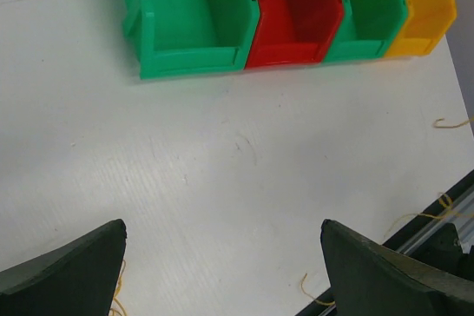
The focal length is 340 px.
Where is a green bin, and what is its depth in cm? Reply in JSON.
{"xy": [190, 24], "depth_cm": 38.6}
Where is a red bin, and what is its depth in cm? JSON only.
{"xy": [302, 5], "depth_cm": 42.8}
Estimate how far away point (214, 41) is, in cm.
39.6
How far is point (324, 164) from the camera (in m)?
0.477
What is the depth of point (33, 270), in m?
0.089
